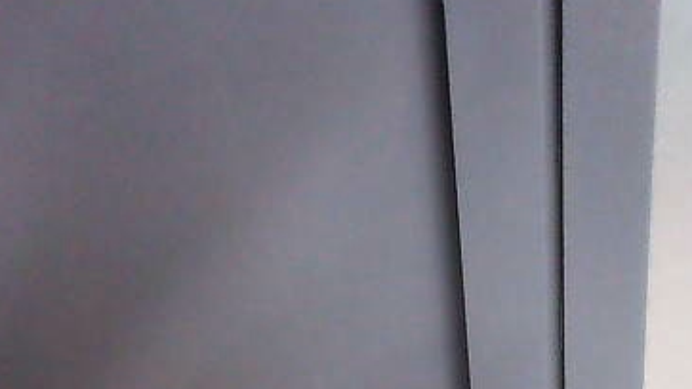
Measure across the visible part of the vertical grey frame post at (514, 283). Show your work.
Physical size ≈ 2.8 cm
Endpoints: (462, 284), (557, 283)
Size in the image = √((557 − 462)² + (284 − 283)²) = 95 px
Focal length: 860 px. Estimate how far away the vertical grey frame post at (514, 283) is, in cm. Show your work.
Depth = focal length × physical size / size in the image = 860 × 2.8 / 95 = 25.3 cm
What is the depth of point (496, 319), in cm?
26.0
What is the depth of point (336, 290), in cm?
27.0
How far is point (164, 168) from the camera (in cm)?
25.4
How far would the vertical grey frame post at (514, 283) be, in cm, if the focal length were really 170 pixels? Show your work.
Depth = focal length × physical size / size in the image = 170 × 2.8 / 95 = 5.0 cm
